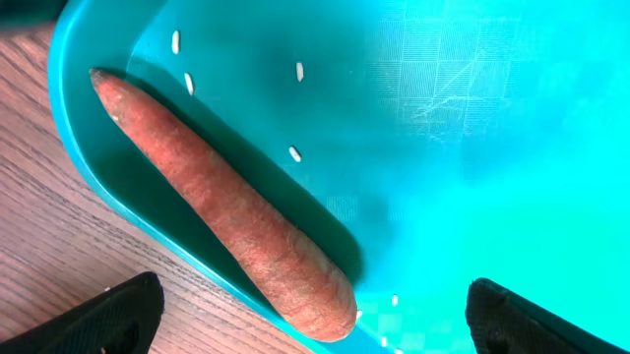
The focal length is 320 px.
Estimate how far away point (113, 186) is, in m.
0.11
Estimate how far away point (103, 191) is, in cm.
11.0
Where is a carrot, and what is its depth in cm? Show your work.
Pixel: (302, 283)
Edge pixels: (100, 71), (348, 333)
Size in pixels = sqrt((348 - 100)^2 + (333 - 71)^2) = 361 px
True size: about 12.9 cm
Depth = focal length * true size / size in pixels = 320 * 12.9 / 361 = 11.4 cm
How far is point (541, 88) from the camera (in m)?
0.11
